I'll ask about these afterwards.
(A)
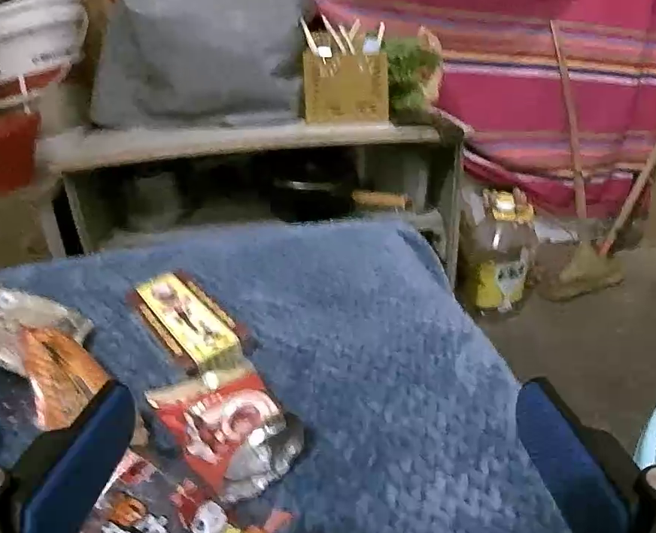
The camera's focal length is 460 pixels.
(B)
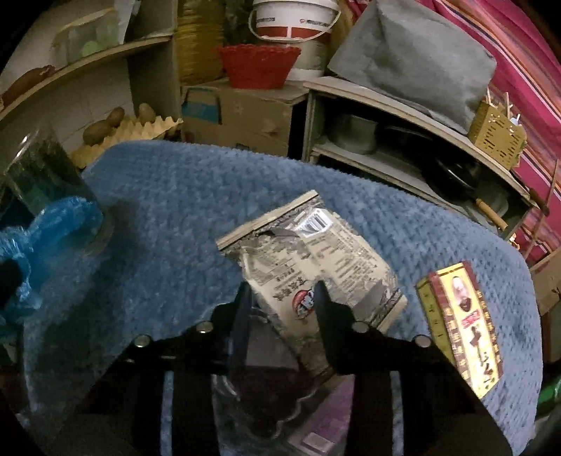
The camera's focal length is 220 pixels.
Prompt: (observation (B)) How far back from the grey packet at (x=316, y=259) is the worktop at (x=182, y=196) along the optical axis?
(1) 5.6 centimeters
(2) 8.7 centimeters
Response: (1)

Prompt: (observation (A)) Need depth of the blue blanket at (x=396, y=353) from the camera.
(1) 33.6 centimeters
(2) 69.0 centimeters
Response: (1)

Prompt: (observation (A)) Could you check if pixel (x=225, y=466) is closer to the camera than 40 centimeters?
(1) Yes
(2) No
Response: (1)

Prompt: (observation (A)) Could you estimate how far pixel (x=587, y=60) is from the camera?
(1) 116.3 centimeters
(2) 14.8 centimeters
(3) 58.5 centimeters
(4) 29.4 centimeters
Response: (1)

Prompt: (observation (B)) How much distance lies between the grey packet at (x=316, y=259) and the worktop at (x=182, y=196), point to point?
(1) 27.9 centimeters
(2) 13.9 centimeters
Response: (2)

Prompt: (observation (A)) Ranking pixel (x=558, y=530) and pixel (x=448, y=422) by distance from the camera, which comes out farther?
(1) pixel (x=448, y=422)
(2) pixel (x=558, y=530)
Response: (1)

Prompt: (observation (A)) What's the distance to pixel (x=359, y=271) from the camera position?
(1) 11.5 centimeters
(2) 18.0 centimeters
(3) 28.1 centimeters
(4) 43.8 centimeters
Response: (4)

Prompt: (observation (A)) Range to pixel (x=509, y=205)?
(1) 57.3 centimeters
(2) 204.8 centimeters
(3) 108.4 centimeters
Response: (3)

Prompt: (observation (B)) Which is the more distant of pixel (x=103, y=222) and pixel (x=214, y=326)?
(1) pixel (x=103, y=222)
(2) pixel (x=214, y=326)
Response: (1)

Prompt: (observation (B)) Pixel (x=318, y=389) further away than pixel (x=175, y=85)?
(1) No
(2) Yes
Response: (1)

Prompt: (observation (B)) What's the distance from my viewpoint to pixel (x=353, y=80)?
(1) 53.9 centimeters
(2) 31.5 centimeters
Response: (1)

